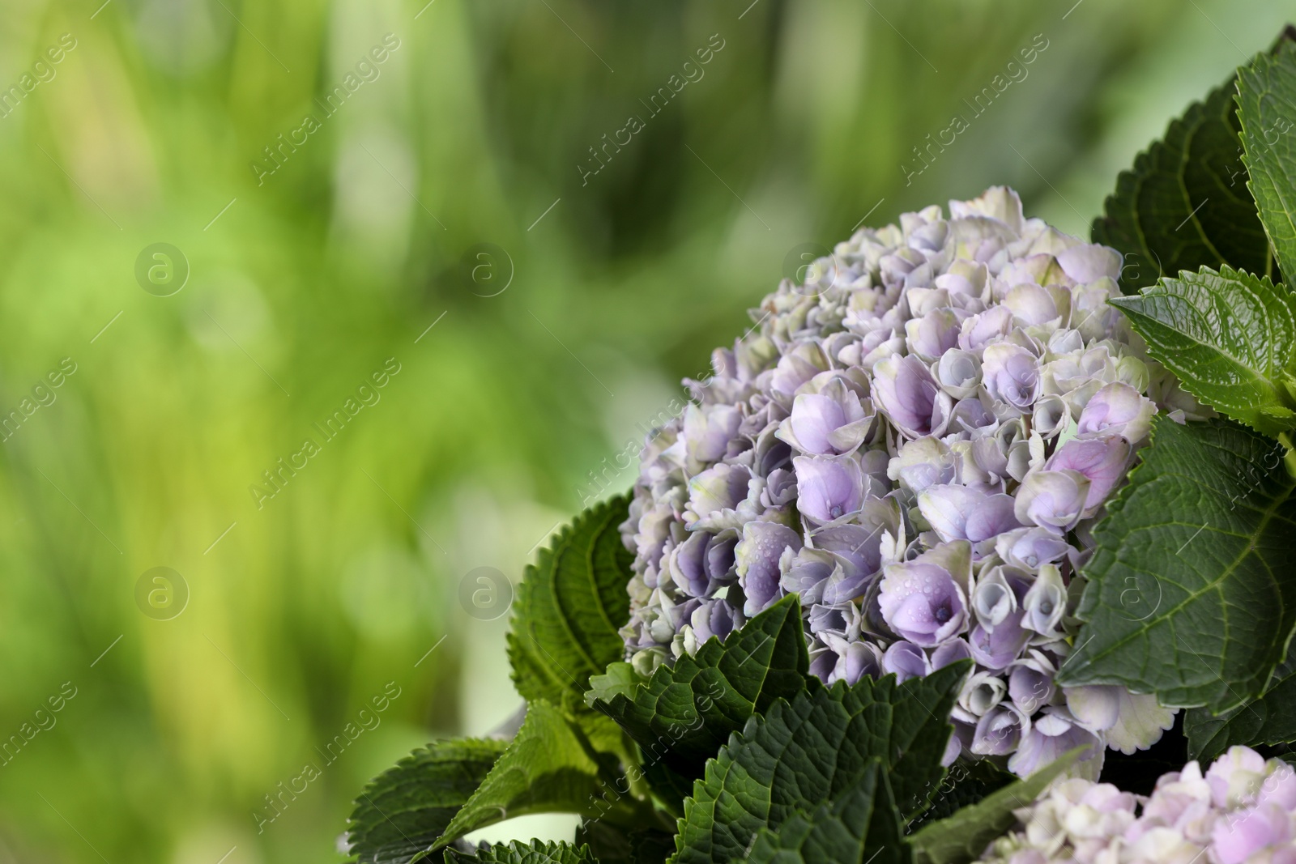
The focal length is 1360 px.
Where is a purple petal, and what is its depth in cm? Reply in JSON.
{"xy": [965, 512], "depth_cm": 30.1}
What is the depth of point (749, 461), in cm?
33.6
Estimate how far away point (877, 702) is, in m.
0.287
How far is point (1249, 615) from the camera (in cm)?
28.7
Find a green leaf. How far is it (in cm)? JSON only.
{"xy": [573, 609], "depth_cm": 40.1}
